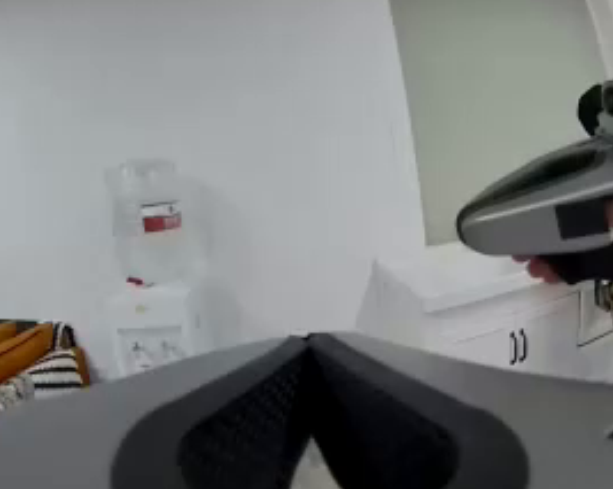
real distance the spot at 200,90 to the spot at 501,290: 4.4 ft
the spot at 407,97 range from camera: 4.9 ft
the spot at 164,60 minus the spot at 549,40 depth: -0.7 ft
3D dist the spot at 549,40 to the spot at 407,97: 3.4 ft
